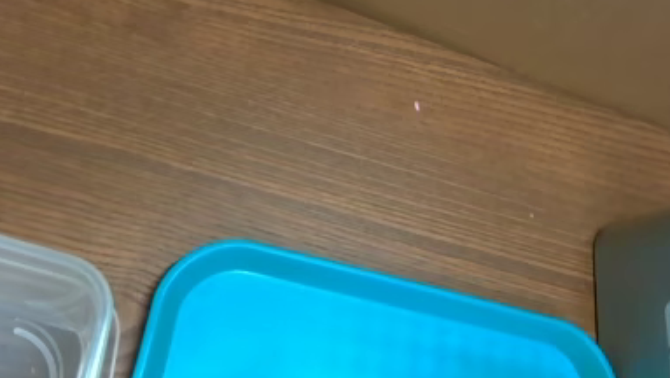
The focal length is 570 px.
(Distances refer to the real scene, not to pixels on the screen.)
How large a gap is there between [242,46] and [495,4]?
182 mm

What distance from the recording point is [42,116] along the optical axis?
1.077 ft

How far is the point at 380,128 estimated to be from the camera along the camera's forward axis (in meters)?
0.41

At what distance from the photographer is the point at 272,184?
14.28 inches

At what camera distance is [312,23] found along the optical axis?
1.388 ft

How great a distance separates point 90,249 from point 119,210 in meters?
0.03

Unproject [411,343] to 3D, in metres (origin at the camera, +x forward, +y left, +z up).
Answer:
(0.350, -0.047, -0.096)

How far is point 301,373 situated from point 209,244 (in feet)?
0.30

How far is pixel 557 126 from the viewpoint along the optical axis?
47.1 cm

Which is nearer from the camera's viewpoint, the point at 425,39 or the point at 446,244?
the point at 446,244

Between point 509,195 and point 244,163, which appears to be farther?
point 509,195

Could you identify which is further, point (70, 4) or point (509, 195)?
point (509, 195)

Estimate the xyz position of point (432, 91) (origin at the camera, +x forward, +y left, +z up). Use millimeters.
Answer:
(438, -73, 72)

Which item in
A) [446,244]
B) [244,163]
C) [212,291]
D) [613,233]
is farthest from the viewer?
[613,233]

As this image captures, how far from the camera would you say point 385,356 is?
34.2cm

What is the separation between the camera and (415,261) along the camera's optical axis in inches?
14.87

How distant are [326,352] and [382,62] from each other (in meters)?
0.22

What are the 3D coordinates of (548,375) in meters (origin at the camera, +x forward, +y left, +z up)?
(0.375, -0.141, -0.123)

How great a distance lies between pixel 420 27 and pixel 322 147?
0.443 feet

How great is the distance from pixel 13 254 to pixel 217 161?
6.61 inches

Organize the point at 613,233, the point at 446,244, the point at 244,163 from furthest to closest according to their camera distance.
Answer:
the point at 613,233 > the point at 446,244 > the point at 244,163

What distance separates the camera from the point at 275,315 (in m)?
0.33

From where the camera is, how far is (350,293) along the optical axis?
1.138 feet
